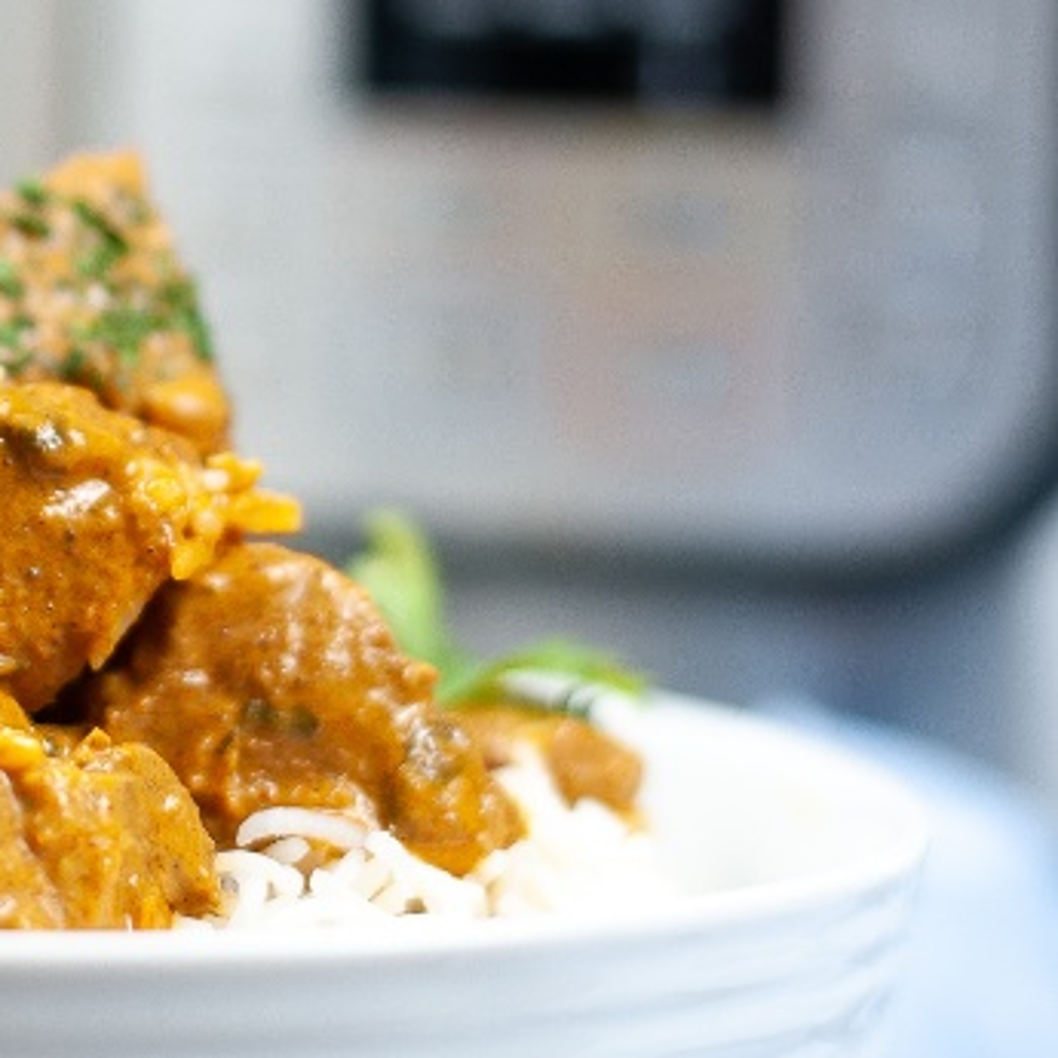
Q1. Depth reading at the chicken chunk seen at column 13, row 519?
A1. 46.4 centimetres

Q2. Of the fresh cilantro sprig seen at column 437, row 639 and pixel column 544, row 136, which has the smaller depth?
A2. The fresh cilantro sprig seen at column 437, row 639

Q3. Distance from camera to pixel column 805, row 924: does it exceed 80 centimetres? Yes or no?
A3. No

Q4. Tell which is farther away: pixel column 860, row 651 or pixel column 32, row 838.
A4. Pixel column 860, row 651

